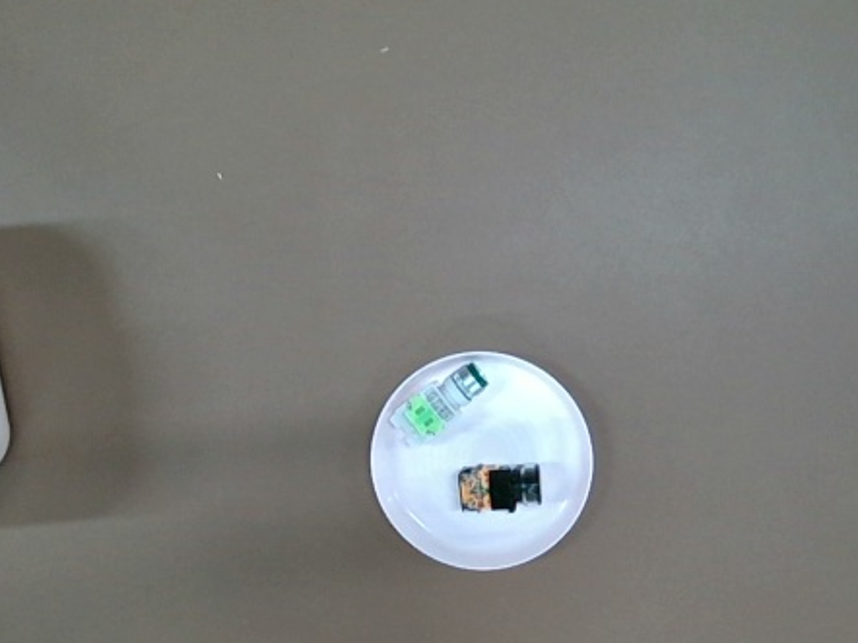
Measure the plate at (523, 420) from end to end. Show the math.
Real size ≈ 18.5 cm
Edges: (403, 382), (560, 539)
Size in pixels = sqrt((560 - 403)^2 + (539 - 382)^2) = 222 px
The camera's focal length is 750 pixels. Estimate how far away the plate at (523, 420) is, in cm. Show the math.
Distance from the camera = focal length * real size / size in pixels = 750 * 18.5 / 222 = 62.5 cm
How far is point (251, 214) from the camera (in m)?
0.62
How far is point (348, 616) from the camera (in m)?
0.67
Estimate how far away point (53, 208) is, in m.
0.63
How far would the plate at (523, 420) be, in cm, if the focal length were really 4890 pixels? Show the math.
Distance from the camera = focal length * real size / size in pixels = 4890 * 18.5 / 222 = 407.5 cm
